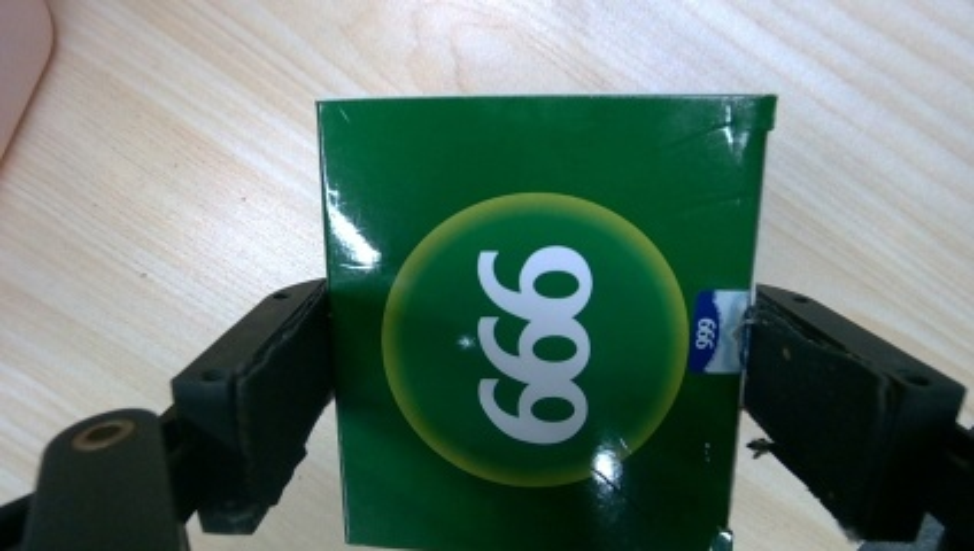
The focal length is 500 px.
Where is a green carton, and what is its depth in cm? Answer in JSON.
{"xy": [543, 219], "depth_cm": 8.0}
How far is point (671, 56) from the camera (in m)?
0.15
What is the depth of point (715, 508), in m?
0.09
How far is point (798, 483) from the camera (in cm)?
17.2
